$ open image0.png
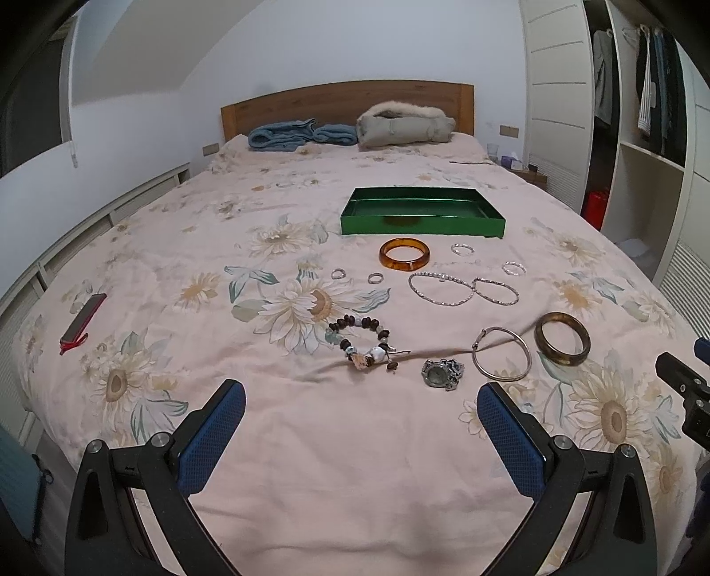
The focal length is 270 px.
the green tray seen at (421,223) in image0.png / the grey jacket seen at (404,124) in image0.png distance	45.1in
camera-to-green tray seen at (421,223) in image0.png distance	17.8in
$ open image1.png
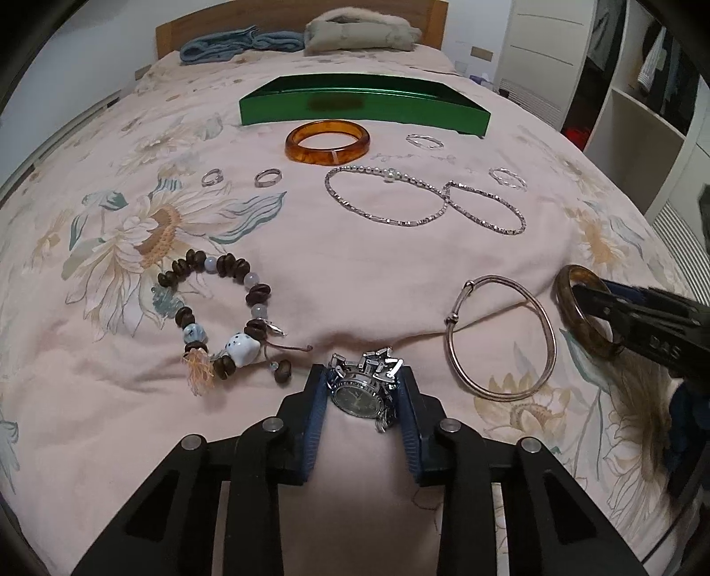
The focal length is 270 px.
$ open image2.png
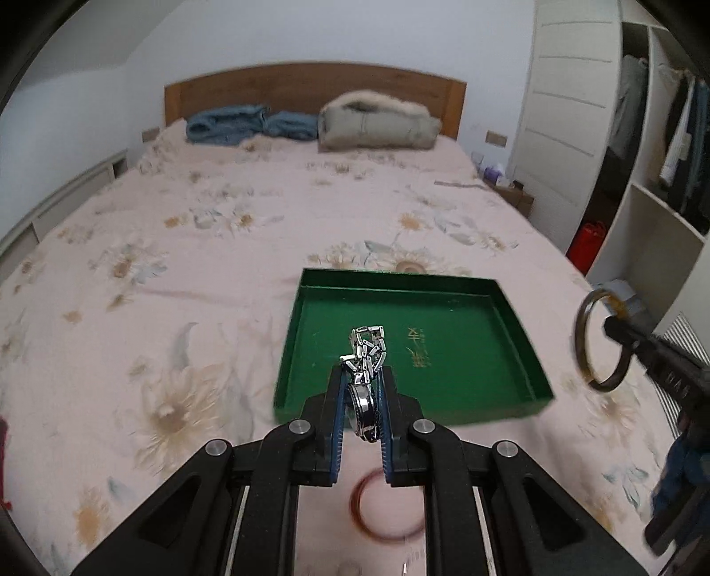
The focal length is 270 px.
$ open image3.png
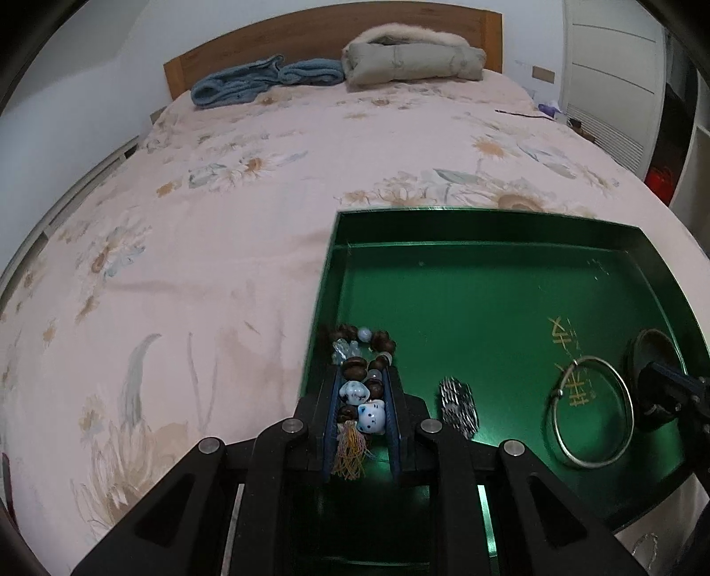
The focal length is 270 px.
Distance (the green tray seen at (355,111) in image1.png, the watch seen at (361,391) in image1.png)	11.4in
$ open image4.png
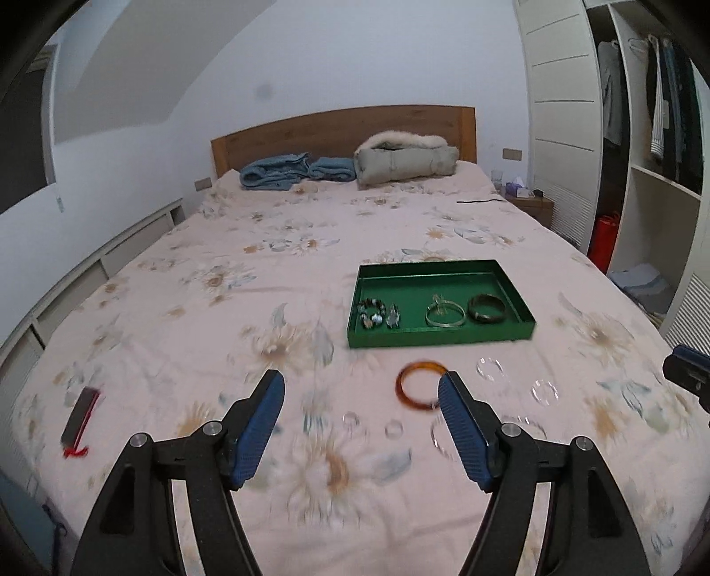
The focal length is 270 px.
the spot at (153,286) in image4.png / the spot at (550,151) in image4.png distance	88.4in
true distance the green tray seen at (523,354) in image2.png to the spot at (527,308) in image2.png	5.0in
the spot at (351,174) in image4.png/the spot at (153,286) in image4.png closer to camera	the spot at (153,286) in image4.png
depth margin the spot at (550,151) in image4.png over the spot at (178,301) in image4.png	27.9in
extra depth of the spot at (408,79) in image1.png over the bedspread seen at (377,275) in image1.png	9.2in
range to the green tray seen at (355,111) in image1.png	9.9in
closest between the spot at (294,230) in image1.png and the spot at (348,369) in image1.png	the spot at (348,369) in image1.png
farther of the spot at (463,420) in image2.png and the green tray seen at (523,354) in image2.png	the green tray seen at (523,354) in image2.png
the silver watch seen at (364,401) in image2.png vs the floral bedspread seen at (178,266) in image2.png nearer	the silver watch
